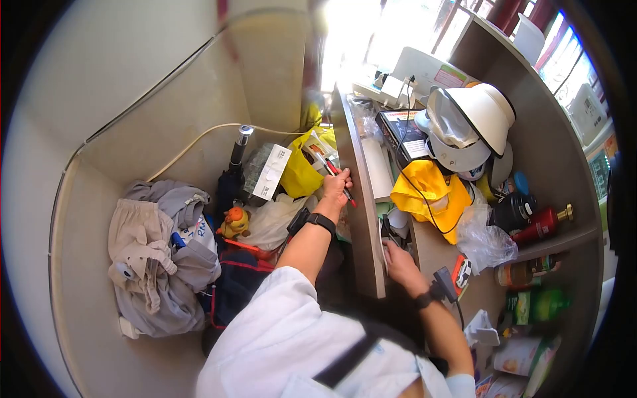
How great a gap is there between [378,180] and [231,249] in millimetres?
626

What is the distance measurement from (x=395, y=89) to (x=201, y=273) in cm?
68.4

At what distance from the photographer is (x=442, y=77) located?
0.455 meters

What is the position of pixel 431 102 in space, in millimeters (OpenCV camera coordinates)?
(300, -255, 402)

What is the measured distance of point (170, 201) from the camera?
0.419m

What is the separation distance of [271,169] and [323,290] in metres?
0.688

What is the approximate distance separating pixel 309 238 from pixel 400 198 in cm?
21.7

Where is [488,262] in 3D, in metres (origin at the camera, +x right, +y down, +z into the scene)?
(0.389, 0.127, 0.307)

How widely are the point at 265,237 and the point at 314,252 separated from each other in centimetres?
53.1

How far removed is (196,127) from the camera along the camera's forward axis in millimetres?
459

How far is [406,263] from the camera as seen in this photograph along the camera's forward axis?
36.5 centimetres

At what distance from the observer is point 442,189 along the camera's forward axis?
413 millimetres

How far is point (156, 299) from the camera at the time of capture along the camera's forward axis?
0.303m

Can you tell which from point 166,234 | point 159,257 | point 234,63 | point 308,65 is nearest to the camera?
point 159,257

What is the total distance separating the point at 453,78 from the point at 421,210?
1.539ft

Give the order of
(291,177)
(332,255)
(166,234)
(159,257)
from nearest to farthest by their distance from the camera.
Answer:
(159,257)
(166,234)
(291,177)
(332,255)

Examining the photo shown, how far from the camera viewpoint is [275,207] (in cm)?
81.1

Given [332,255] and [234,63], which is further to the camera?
[332,255]

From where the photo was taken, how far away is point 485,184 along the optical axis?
0.429 meters

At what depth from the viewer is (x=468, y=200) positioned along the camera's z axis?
0.407 m

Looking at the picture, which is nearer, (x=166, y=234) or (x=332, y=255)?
(x=166, y=234)

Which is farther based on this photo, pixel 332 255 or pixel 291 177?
pixel 332 255

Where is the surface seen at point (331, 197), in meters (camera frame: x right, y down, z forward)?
(0.043, -0.014, 0.448)
